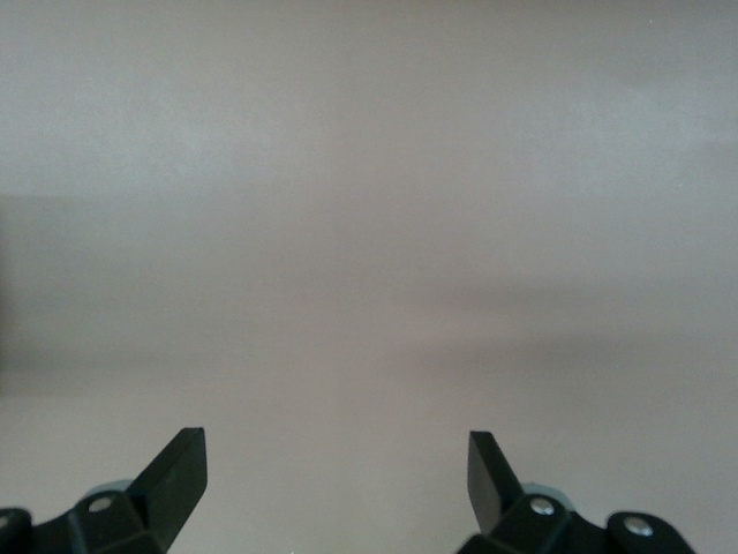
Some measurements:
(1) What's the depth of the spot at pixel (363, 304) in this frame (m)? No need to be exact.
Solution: 0.55
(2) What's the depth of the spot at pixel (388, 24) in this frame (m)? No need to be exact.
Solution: 0.50
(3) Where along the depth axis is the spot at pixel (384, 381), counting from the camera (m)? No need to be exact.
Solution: 0.57
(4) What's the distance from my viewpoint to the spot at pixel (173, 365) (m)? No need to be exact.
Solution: 0.56
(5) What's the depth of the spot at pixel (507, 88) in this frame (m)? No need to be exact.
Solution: 0.52
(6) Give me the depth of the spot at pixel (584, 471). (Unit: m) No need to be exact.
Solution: 0.60
